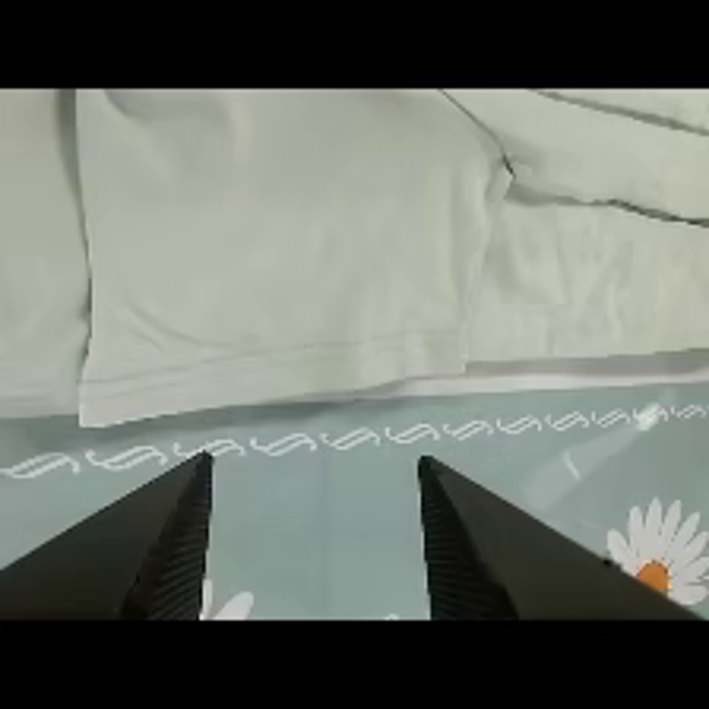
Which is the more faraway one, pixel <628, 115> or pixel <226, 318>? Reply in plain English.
Looking at pixel <628, 115> and pixel <226, 318>, the one further back is pixel <628, 115>.
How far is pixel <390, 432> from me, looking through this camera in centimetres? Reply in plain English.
In this image, the depth of pixel <390, 432> is roughly 36.6 cm.
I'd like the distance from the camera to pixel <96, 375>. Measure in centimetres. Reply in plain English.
The camera sees pixel <96, 375> at a depth of 29.6 cm.
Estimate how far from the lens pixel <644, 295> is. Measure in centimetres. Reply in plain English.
The camera sees pixel <644, 295> at a depth of 43.9 cm.
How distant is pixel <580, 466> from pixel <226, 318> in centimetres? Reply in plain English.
The estimated distance from pixel <580, 466> to pixel <226, 318> is 23.1 cm.
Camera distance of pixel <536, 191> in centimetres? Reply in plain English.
Pixel <536, 191> is at a depth of 39.1 cm.
